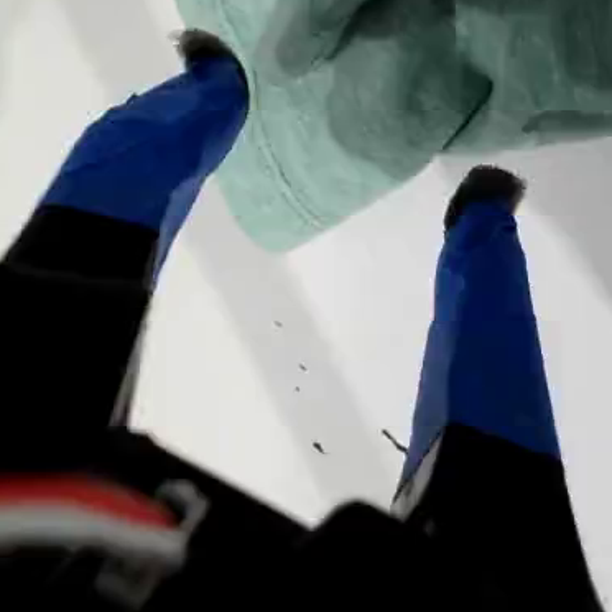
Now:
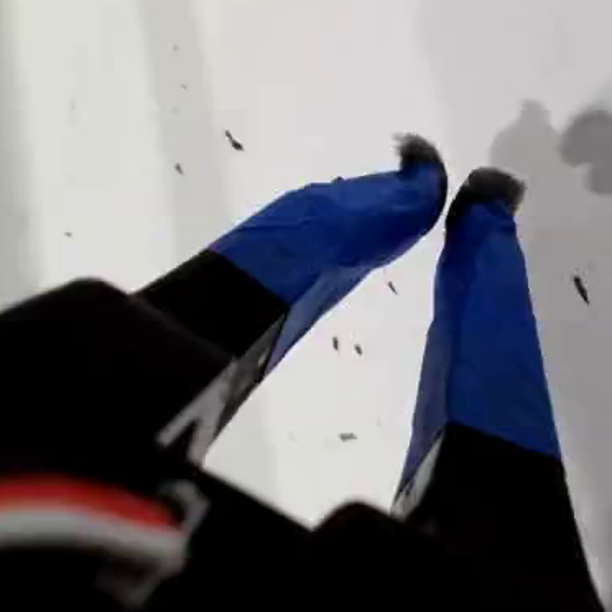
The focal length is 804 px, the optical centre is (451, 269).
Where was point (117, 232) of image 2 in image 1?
[229, 463]
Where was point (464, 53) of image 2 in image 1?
out of view
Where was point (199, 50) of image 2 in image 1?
[320, 326]
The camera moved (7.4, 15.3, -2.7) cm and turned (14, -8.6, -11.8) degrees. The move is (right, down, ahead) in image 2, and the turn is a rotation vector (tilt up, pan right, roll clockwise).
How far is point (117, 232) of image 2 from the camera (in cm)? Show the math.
In image 1: (229, 463)
Lens distortion: small
With the camera's turn undone = (229, 463) rotated by (-14, 8.6, 11.8) degrees = (284, 634)
Parallax in y = 634 - 232 = 402 px
Pixels from centre = 634 - 269 = 365 px
Depth = (focal length · move down - pixels from centre · move ahead) / parallax = (804 · 15.3 - 365 · (-2.7)) / 402 = (12301.2 - (-985.5)) / 402 = 13286.7 / 402 = 33.1 cm
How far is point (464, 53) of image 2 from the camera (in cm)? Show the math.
In image 1: out of view, so can't triangulate
Estimated depth ≈ 20.7 cm
